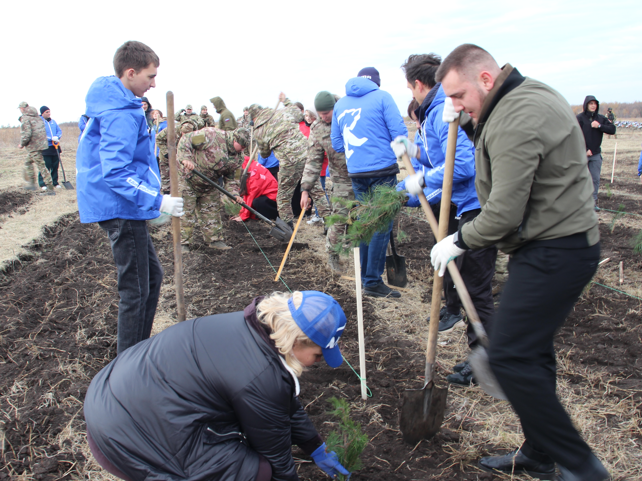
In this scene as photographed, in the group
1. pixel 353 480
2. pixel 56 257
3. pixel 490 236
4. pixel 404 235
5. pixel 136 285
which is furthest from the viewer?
pixel 56 257

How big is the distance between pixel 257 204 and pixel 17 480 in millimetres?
6100

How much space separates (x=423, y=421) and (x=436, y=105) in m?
2.19

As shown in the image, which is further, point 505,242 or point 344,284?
point 344,284

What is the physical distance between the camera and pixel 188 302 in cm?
507

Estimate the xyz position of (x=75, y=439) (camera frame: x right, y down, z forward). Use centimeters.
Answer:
(-149, 121, 288)

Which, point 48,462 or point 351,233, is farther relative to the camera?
point 351,233

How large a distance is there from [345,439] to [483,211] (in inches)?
56.6

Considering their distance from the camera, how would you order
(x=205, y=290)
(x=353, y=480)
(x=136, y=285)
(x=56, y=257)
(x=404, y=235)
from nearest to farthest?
1. (x=353, y=480)
2. (x=136, y=285)
3. (x=404, y=235)
4. (x=205, y=290)
5. (x=56, y=257)

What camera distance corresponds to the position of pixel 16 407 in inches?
126

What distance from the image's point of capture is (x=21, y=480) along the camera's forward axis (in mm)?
2533

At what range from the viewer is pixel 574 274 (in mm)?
2006

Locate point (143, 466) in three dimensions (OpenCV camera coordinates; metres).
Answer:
(-0.71, 0.91, 1.91)

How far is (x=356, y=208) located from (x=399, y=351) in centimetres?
124

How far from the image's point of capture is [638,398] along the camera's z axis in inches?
125

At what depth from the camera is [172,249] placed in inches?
290

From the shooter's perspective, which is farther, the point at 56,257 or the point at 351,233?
the point at 56,257

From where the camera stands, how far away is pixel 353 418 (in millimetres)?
3057

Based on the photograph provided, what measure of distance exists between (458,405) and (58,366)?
3.03 meters

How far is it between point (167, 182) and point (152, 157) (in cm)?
698

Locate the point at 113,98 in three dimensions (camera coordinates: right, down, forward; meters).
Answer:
(-1.27, -0.87, 2.91)

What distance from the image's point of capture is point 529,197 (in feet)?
6.67

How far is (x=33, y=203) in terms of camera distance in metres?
11.0
